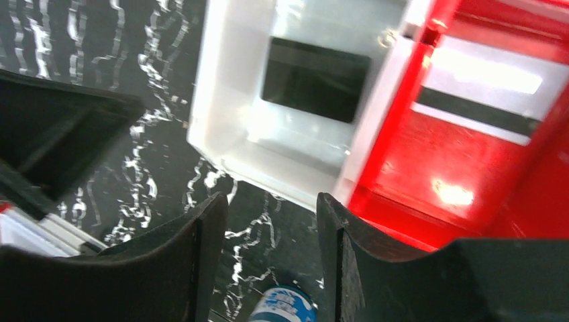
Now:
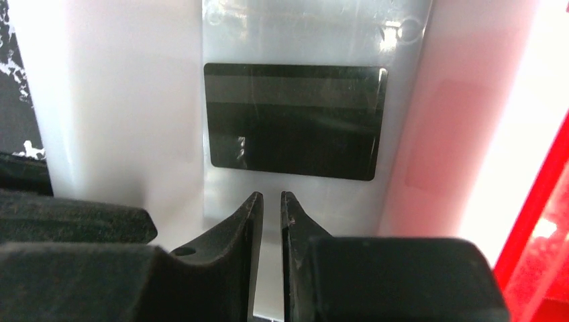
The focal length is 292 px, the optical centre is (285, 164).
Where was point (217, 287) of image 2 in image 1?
on the gripper
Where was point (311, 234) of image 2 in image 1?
on the gripper
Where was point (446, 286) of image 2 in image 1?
on the gripper
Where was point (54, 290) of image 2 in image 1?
on the gripper
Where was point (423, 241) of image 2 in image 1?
on the gripper
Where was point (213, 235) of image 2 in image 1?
on the gripper
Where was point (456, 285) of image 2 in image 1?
on the gripper
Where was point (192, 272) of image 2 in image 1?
on the gripper
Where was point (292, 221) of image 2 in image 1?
on the gripper
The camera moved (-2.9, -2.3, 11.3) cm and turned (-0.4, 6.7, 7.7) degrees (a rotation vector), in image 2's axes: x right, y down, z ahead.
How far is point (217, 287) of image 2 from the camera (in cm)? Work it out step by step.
Same point in image 1: it moves with the camera, so can't triangulate
Depth ≈ 5.2 cm
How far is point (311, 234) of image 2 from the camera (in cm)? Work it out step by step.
Same point in image 1: it moves with the camera, so can't triangulate
Depth ≈ 8.7 cm
